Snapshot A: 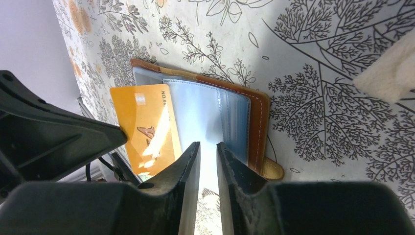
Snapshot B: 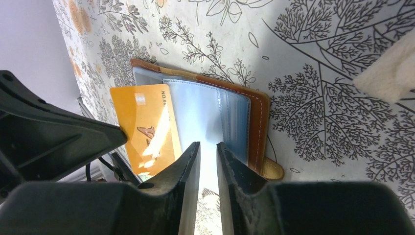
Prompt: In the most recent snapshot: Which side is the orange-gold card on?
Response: left

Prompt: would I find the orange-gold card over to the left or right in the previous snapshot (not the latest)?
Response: left

